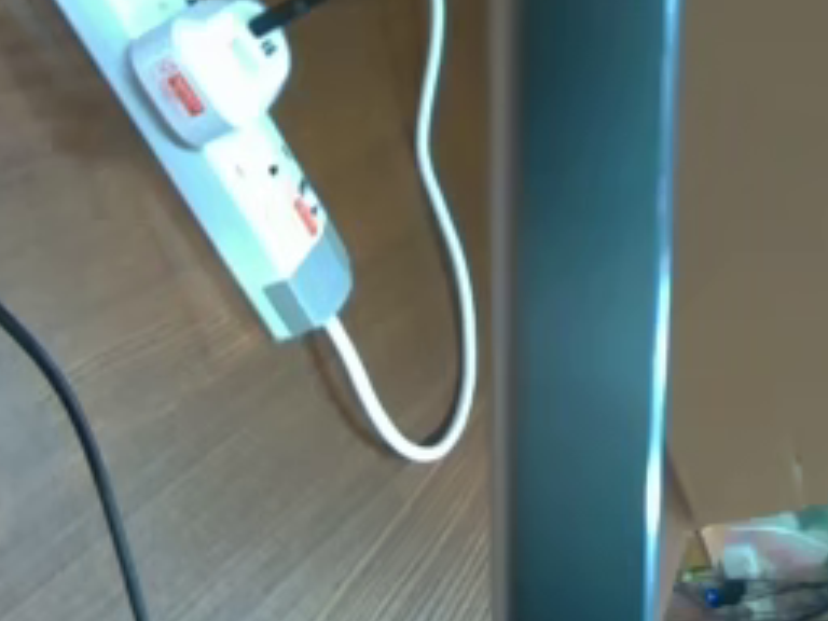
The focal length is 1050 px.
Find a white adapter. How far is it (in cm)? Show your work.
Pixel: (192, 72)
Endpoints: (147, 138), (285, 48)
Size in pixels = sqrt((285 - 147)**2 + (138 - 48)**2) = 165 px
Physical size ~ 6.9 cm
Distance from the camera = focal length * physical size / size in pixels = 1050 * 6.9 / 165 = 43.9 cm
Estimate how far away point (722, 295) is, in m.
0.878
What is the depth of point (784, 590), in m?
2.573
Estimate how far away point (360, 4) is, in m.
0.637
